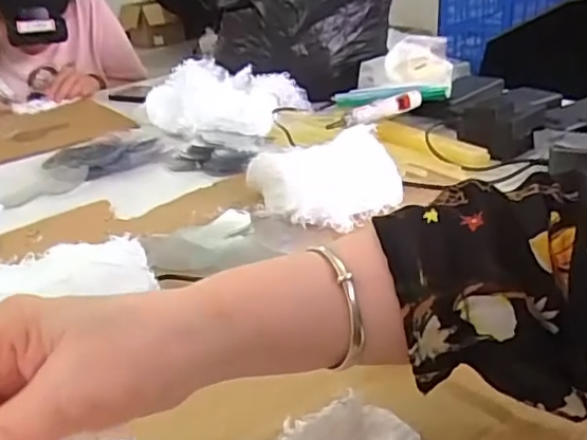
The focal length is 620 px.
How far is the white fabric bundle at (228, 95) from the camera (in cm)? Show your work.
Endpoints: (146, 98), (310, 102)
Real size ~ 25.0 cm
Size in pixels = sqrt((310 - 146)**2 + (102 - 98)**2) = 164 px
Distance = focal length * real size / size in pixels = 620 * 25.0 / 164 = 94.5 cm
